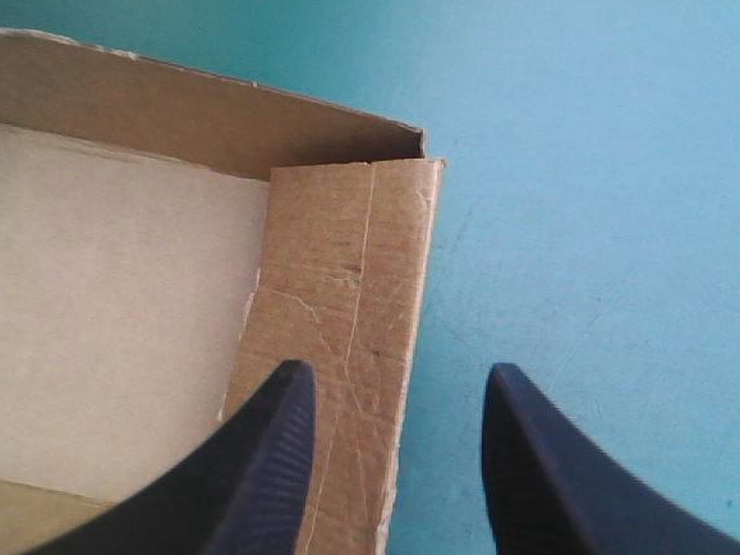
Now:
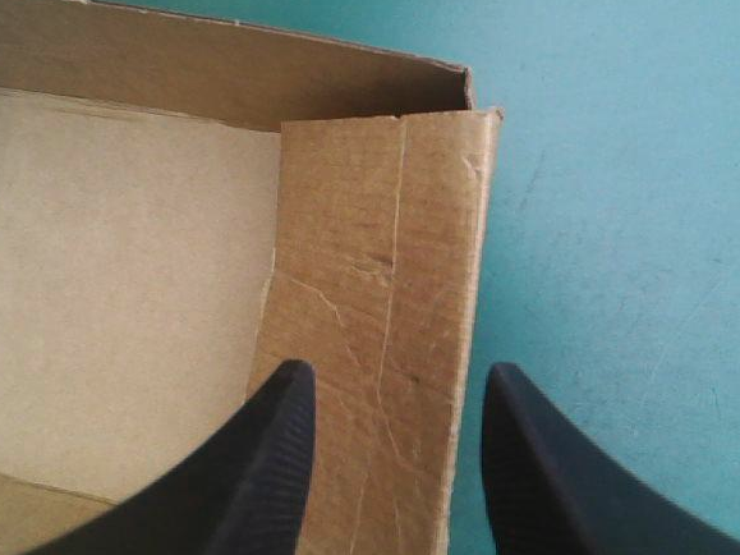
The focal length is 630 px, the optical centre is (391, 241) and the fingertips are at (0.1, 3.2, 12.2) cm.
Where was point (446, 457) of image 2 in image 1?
[398, 404]
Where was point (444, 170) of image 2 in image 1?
[403, 200]
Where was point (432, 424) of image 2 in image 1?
[388, 383]
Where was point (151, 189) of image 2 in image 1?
[142, 221]
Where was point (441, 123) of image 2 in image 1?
[402, 167]
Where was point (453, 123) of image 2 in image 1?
[410, 167]
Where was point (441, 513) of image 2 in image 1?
[393, 445]
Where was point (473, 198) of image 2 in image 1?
[423, 220]
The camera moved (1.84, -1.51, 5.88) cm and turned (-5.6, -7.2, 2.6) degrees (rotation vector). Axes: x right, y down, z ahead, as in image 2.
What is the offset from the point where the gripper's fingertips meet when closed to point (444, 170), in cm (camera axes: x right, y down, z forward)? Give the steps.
Match in image 1: (403, 200)
Lens distortion: small
With the camera's turn undone = (403, 200) rotated by (5.6, 7.2, -2.6) degrees = (480, 134)
Disparity in x = 480 - 444 = 36 px
Pixels from centre = 480 - 391 = 89 px
Depth = (focal length × move right - pixels from centre × move ahead) / disparity = (630 × 1.84 - 89 × 5.88) / 36 = (1159.2 - 523.32) / 36 = 635.88 / 36 = 17.7 cm
Right of the camera = (x - centre x) × depth / focal length = (444 - 391) × 17.7 / 630 = 1.5 cm
Down from the camera = (y - centre y) × depth / focal length = (170 - 241) × 17.7 / 630 = -2.0 cm
From the fingertips = (right, down, depth) - fingertips = (1.5, -2.0, 17.7) - (0.1, 3.2, 12.2) = (1.4, -5.2, 5.5) cm
Between the fingers? no
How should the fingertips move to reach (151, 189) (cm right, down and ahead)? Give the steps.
Match in image 1: (142, 221)
Lens distortion: small
With the camera's turn undone = (142, 221) rotated by (5.6, 7.2, -2.6) degrees = (226, 170)
Disparity in x = 226 - 151 = 75 px
Pixels from centre = 226 - 391 = -165 px
Depth = (focal length × move right - pixels from centre × move ahead) / disparity = (630 × 1.84 - (-165) × 5.88) / 75 = (1159.2 - (-970.2)) / 75 = 2129.4 / 75 = 28.4 cm
Right of the camera = (x - centre x) × depth / focal length = (151 - 391) × 28.4 / 630 = -10.8 cm
Down from the camera = (y - centre y) × depth / focal length = (189 - 241) × 28.4 / 630 = -2.3 cm
From the fingertips = (right, down, depth) - fingertips = (-10.8, -2.3, 28.4) - (0.1, 3.2, 12.2) = (-10.9, -5.5, 16.2) cm
Between the fingers? no
